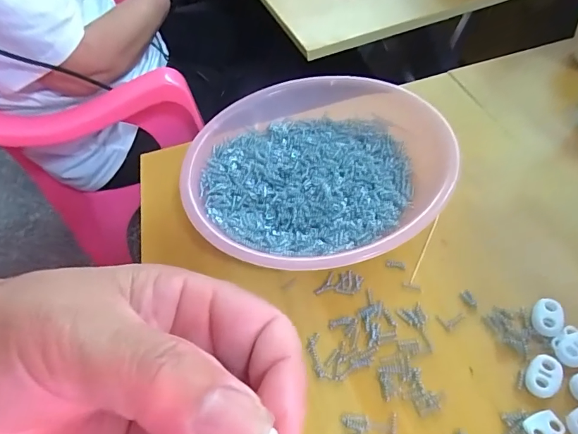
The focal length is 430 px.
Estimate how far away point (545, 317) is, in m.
0.235
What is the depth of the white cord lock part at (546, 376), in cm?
21.9
